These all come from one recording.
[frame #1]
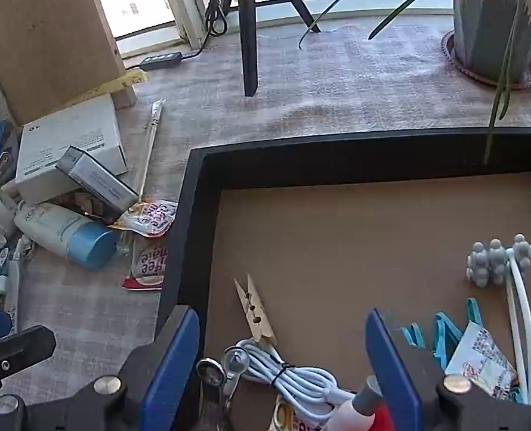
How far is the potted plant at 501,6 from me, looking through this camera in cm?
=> 24.9
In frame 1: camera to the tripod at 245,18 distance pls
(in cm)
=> 34.3
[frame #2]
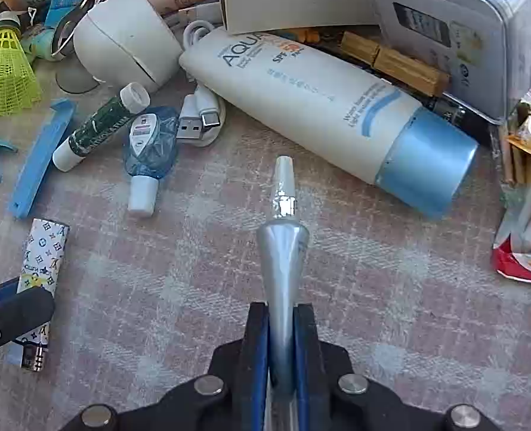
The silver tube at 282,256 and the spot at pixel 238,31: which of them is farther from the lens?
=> spot at pixel 238,31
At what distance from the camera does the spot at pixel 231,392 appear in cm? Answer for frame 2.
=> 7.6
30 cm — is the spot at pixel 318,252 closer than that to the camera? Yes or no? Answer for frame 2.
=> yes
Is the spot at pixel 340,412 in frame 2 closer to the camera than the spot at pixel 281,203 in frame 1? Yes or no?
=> yes
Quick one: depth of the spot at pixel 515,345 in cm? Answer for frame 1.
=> 19.1
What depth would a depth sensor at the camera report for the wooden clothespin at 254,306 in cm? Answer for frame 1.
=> 23.6
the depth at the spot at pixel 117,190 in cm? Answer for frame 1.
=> 29.2
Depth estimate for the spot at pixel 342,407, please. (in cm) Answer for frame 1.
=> 16.8
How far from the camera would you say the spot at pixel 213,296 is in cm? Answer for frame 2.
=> 15.3
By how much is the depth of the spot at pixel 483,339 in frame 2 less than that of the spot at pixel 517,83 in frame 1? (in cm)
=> 20.0
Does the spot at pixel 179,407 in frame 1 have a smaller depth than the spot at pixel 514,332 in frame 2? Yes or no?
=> no
